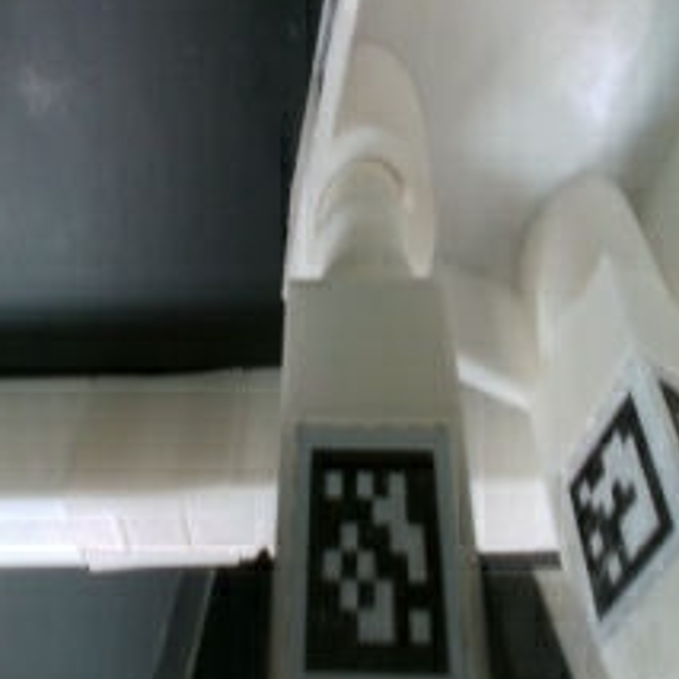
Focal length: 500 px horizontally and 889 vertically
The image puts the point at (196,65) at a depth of 5.4 in.
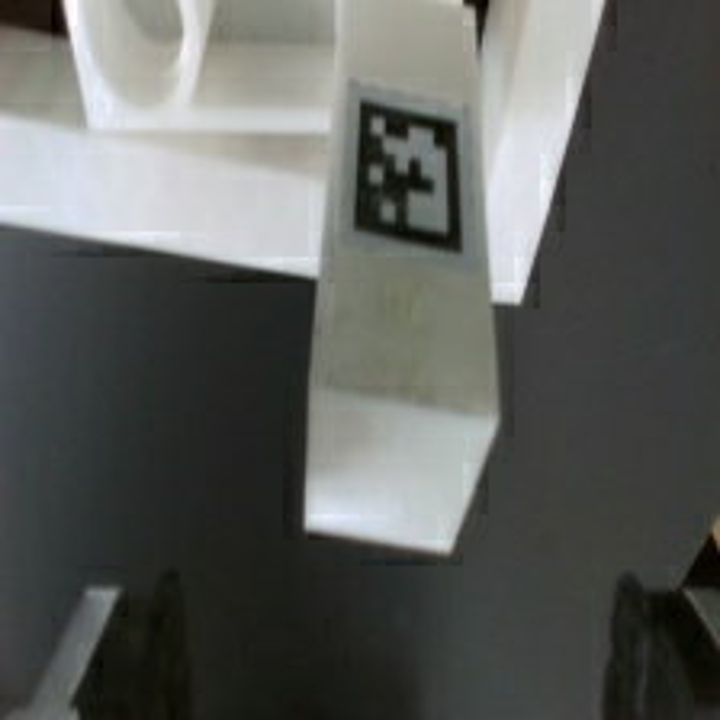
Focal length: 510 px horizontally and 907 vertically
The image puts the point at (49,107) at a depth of 5.6 in.
